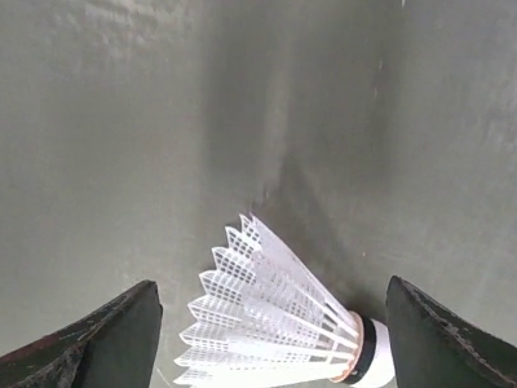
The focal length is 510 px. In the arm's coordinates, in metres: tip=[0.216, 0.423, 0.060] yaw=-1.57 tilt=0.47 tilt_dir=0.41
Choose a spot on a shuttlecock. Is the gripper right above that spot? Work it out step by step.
Shuttlecock: pixel (273, 339)
Spot straight below the gripper: (300, 224)
Gap right in the image ~ -0.004 m
Gap up in the image ~ -0.033 m
Image right, in the arm's axes = (cos(yaw), sin(yaw)) = (cos(-1.57), sin(-1.57)) = (0.001, -1.000)
Image up, in the arm's axes = (-sin(yaw), cos(yaw)) = (1.000, 0.001)
Move = gap right * image right + gap up * image up = -0.004 * (0.001, -1.000) + (-0.033) * (1.000, 0.001) = (-0.033, 0.004) m
New position = tip + move = (0.216, 0.423) + (-0.033, 0.004) = (0.183, 0.427) m
Length of the move = sqrt((-0.033)**2 + 0.004**2) = 0.033 m
Lined up (within 0.02 m)? 0.033 >= 0.02, so no
